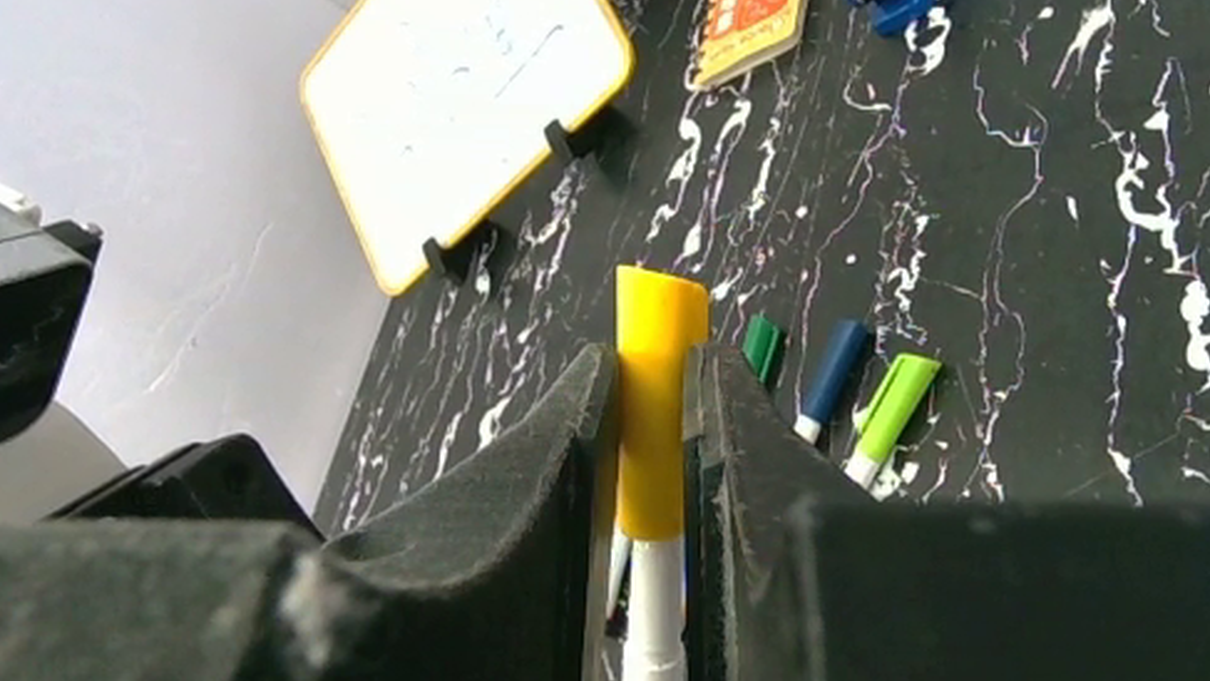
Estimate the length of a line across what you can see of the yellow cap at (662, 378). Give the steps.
Real size ≈ 3.8 cm
Endpoints: (662, 274), (662, 540)
Size in the image = 540 − 274 = 266 px
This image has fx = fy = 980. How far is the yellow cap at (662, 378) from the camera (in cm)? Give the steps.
Depth = focal length × real size ÷ size in the image = 980 × 3.8 ÷ 266 = 14.0 cm
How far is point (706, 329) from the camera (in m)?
0.15
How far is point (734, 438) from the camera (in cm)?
10.0
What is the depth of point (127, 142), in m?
0.75
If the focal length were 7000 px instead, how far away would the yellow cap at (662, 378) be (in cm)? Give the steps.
Depth = focal length × real size ÷ size in the image = 7000 × 3.8 ÷ 266 = 100.0 cm
